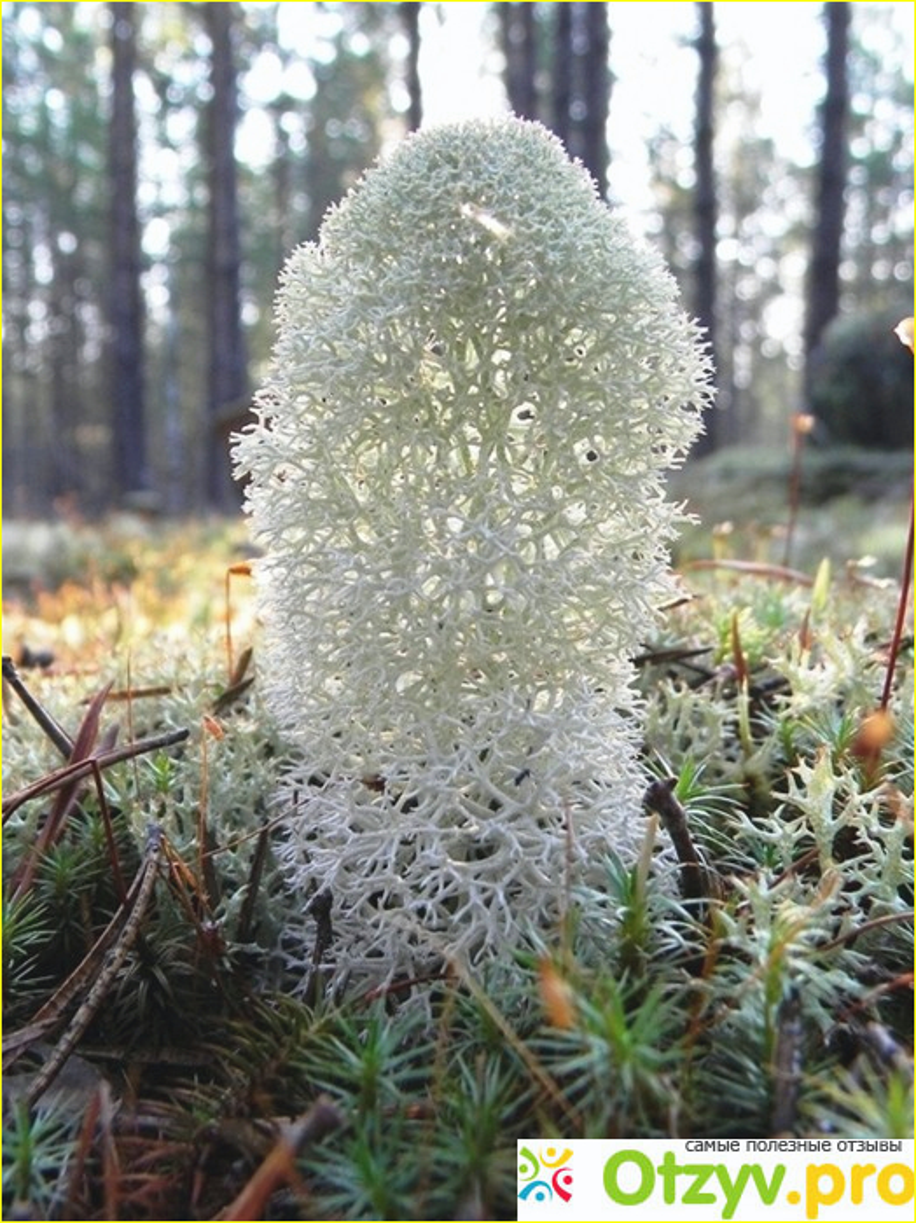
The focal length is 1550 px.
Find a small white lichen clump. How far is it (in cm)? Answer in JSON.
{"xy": [467, 538], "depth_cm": 18.0}
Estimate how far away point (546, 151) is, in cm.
18.5
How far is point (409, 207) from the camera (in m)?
0.180
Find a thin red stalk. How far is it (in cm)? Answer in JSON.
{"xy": [899, 615], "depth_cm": 18.8}
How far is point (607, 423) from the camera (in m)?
0.183
